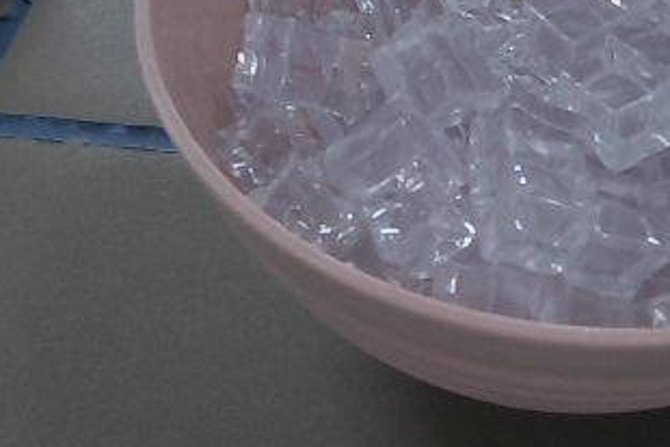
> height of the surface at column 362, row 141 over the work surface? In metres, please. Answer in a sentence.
Relative to the work surface, the height of the surface at column 362, row 141 is 0.064 m.
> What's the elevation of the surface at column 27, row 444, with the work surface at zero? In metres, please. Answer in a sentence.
Measured up from the work surface, the surface at column 27, row 444 is at 0.000 m.
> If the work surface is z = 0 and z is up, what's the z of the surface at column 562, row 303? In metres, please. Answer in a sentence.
The surface at column 562, row 303 is 0.063 m above the work surface.
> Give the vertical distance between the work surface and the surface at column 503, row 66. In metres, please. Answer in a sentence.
The surface at column 503, row 66 is 0.059 m above the work surface.
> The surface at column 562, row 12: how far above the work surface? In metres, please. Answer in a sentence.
Measured up from the work surface, the surface at column 562, row 12 is at 0.057 m.
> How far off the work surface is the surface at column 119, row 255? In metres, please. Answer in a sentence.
The surface at column 119, row 255 is 0.000 m above the work surface.
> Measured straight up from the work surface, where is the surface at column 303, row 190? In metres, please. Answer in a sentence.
Measured up from the work surface, the surface at column 303, row 190 is at 0.071 m.
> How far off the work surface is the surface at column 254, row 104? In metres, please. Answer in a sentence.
Relative to the work surface, the height of the surface at column 254, row 104 is 0.065 m.
